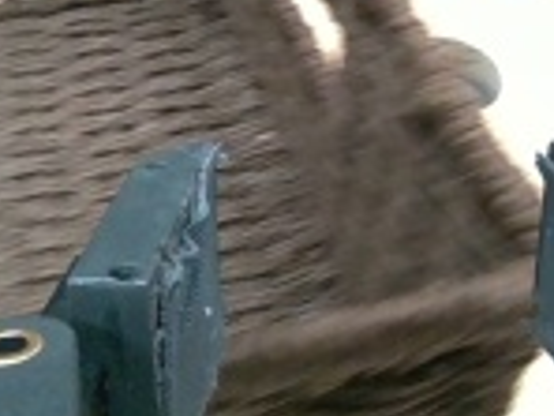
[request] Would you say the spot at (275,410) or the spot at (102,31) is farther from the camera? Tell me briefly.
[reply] Looks like the spot at (102,31).
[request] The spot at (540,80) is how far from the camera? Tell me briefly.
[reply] About 33.5 cm.
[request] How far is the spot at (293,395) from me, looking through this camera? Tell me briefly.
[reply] Estimated at 12.7 cm.
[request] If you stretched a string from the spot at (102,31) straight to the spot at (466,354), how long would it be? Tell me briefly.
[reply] Somewhere around 24.1 cm.
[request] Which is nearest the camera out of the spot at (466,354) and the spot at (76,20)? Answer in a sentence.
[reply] The spot at (466,354) is nearer the lens.
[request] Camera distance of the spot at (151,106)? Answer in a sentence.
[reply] It's about 31.2 cm away.
